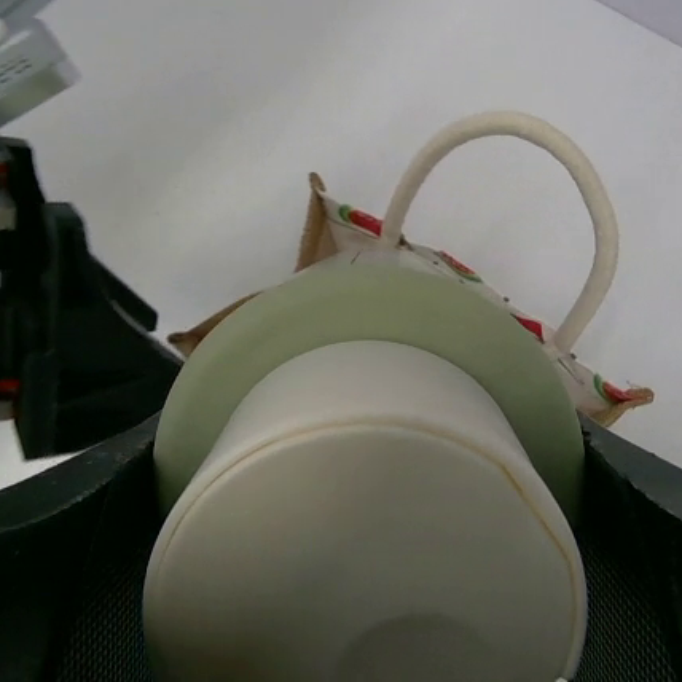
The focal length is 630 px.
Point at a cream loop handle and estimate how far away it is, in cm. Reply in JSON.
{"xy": [528, 128], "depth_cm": 24.9}
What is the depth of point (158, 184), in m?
0.530
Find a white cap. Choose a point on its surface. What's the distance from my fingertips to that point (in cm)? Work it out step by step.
Where the fingertips would meet: at (373, 389), depth ≈ 14.9 cm
White cap: at (365, 529), depth ≈ 6.9 cm
Forward = object depth - fingertip depth = 6.9 - 14.9 = -8.0 cm
Right of the fingertips ≈ 0.1 cm
Down from the fingertips ≈ 0.5 cm
Total distance = √(forward² + right² + down²) = √((-8.0)² + 0.1² + 0.5²) = 8.0 cm
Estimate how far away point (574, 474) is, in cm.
10.5
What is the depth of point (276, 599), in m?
0.070
